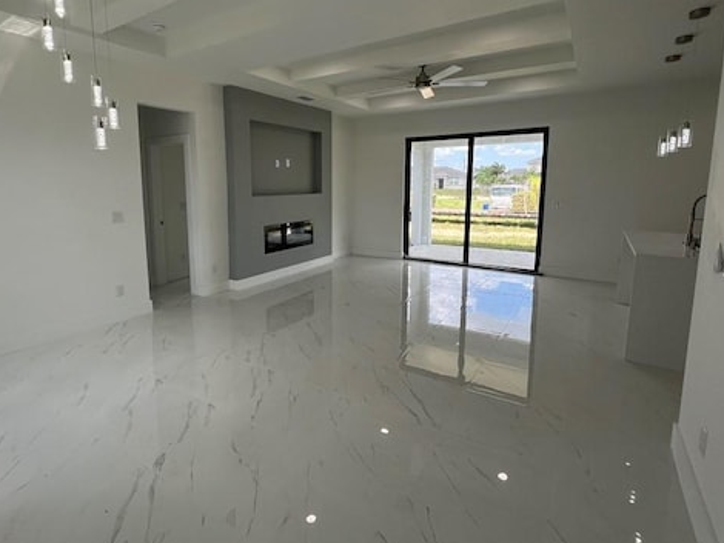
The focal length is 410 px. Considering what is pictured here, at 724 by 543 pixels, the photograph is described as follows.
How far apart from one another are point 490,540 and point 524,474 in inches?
20.3

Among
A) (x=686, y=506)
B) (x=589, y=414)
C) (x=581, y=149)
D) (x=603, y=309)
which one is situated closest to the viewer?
(x=686, y=506)

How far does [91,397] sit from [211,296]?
2.62 m

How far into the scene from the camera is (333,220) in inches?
306

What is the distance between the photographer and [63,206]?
360 cm

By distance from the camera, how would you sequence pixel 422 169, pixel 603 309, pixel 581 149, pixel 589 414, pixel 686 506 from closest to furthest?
pixel 686 506 < pixel 589 414 < pixel 603 309 < pixel 581 149 < pixel 422 169

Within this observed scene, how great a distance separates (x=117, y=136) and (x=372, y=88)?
3.70 metres

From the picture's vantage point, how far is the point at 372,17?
3.11 metres

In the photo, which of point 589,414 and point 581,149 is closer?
point 589,414

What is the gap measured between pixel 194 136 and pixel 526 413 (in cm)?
456

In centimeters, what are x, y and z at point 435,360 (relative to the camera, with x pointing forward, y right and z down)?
(368, 59, 73)

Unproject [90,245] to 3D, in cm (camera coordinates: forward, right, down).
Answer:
(388, -280, -27)

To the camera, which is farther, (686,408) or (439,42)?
(439,42)

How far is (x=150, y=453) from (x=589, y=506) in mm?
2244

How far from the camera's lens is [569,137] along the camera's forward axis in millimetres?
6381

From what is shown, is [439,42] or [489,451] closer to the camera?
[489,451]

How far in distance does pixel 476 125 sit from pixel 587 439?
17.9ft

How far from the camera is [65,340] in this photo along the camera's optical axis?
12.1 feet

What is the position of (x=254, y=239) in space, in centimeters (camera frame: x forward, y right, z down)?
(586, -160, -49)

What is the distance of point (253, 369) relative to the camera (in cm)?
334

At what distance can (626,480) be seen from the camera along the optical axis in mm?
2366

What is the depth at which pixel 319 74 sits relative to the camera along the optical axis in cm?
495

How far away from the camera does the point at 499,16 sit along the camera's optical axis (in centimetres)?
381
